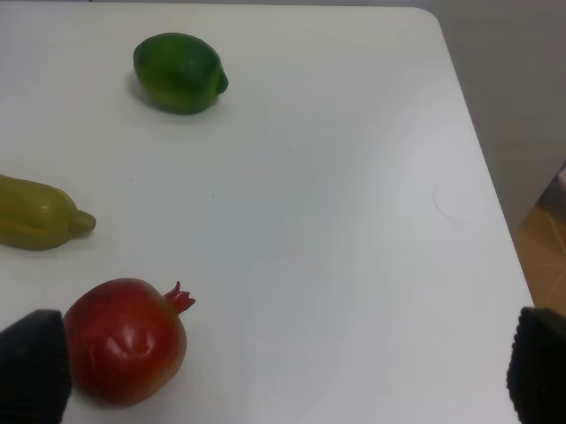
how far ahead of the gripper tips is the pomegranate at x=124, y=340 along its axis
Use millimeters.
159 mm
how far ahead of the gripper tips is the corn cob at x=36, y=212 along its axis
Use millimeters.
286 mm
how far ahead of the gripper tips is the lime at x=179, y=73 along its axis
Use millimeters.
402 mm
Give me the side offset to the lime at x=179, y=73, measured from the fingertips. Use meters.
left 0.085 m
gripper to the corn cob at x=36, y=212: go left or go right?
left
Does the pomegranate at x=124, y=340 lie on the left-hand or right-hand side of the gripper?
left
